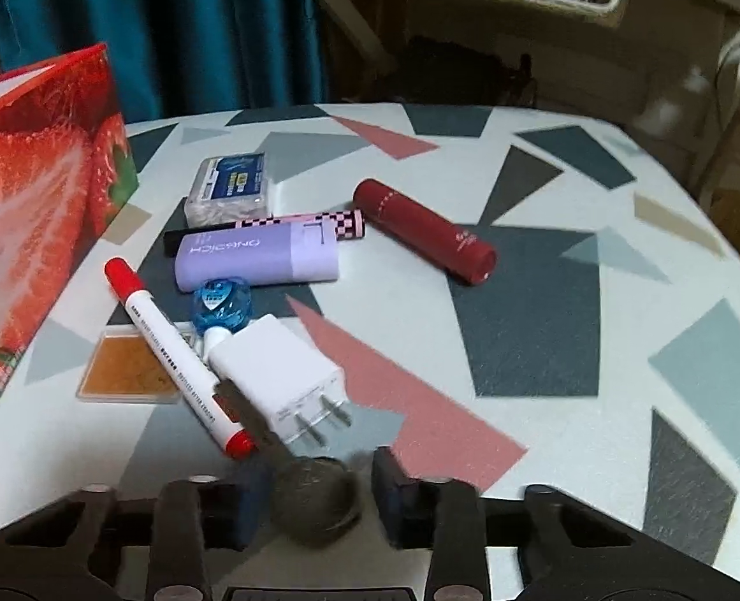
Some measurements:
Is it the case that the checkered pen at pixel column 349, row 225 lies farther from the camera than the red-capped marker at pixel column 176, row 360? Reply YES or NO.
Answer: YES
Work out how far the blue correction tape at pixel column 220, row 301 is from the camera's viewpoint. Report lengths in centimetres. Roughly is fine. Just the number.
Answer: 23
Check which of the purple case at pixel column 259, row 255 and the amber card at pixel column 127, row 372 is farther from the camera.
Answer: purple case
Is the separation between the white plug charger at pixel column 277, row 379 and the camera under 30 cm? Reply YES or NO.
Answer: YES
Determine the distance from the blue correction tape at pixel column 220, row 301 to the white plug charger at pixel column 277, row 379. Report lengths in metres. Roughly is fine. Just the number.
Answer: 0.07
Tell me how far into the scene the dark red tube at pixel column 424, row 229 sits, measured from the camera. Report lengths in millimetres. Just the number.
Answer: 278
